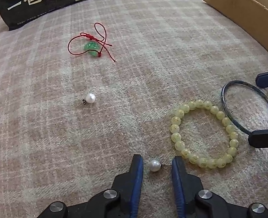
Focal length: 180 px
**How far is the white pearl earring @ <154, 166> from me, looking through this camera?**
about 4.7 inches

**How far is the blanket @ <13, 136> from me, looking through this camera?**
about 5.2 inches

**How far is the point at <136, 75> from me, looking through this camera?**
about 6.7 inches

